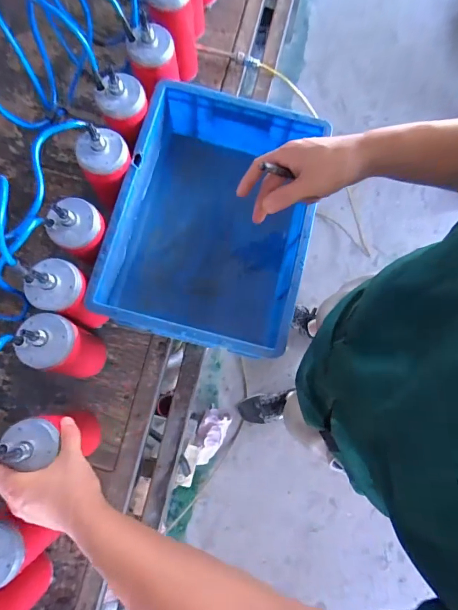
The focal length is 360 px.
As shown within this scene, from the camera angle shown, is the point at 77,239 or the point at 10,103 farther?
the point at 10,103

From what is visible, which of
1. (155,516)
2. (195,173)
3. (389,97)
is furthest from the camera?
(389,97)

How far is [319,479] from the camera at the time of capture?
135.7 cm

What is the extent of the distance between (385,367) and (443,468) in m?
0.109

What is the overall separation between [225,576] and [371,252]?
1.405 metres

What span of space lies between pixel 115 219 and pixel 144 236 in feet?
0.291

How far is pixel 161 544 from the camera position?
369mm

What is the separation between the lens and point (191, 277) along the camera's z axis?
0.632m

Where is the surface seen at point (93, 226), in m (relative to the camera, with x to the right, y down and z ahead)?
(-0.195, -0.113, 0.517)

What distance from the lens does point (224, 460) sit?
1.350 m

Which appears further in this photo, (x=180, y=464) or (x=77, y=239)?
(x=180, y=464)

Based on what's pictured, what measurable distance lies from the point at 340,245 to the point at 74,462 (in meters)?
1.320

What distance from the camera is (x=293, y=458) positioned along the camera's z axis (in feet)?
4.506

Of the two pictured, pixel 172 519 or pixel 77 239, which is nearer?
pixel 77 239

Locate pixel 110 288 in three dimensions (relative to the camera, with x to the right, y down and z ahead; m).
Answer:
(-0.183, -0.025, 0.552)

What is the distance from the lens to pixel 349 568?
1260mm

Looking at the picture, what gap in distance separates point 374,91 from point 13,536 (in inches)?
77.43

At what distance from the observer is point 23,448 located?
1.416 feet

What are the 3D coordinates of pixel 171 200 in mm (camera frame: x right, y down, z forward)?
(-107, -195, 668)

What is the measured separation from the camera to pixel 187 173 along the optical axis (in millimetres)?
681

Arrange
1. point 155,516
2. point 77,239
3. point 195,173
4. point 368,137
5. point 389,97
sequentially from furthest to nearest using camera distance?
point 389,97 > point 195,173 > point 155,516 > point 77,239 > point 368,137

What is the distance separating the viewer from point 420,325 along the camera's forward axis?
11.78 inches

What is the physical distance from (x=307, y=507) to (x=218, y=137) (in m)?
1.297
